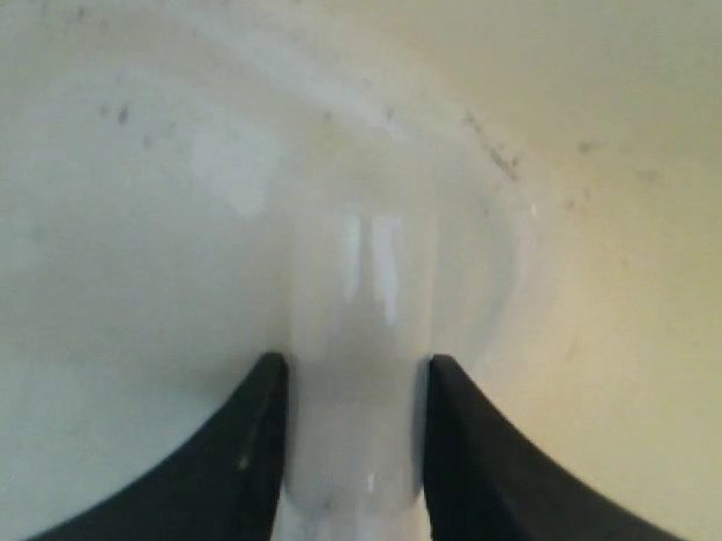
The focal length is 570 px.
Check if the surface at (44, 168) is closer to camera than the surface at (564, 62). Format: JSON
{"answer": true}
Which of the surface at (200, 445) or the surface at (73, 345) is the shorter distance from the camera? Format: JSON
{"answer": "surface at (200, 445)"}
the depth at the surface at (109, 450) (centimetres)? Format: JSON
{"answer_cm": 11.7}
What's the depth of the surface at (42, 137) in this frame (centimetres)? Format: JSON
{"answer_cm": 9.8}
How much distance separates the camera from the surface at (332, 143) (centimetres)? Format: JSON
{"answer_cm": 11.5}
